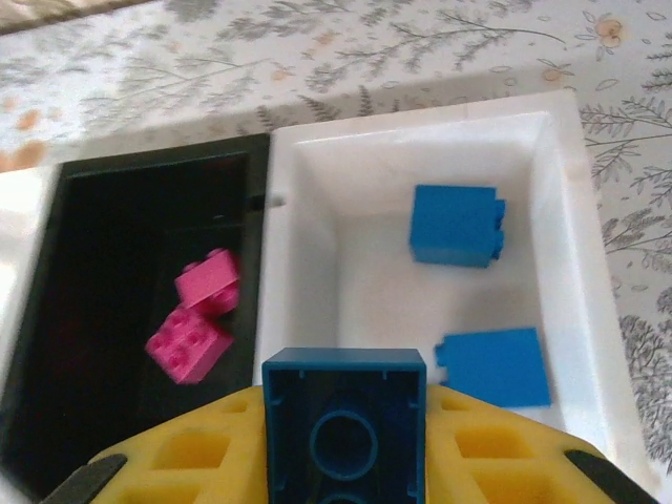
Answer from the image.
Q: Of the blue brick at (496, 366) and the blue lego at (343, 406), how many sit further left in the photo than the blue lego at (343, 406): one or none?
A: none
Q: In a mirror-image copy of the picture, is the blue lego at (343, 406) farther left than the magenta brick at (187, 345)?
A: yes
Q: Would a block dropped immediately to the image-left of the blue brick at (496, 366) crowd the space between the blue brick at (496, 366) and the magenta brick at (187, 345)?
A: yes
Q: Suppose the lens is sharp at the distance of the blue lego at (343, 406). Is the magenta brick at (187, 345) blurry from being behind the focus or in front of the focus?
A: behind the focus
